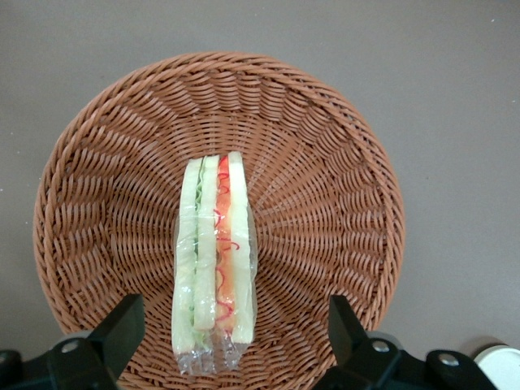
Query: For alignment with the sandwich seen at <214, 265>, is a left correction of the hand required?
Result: yes
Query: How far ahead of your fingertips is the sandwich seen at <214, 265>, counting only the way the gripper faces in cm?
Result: 4.1 cm
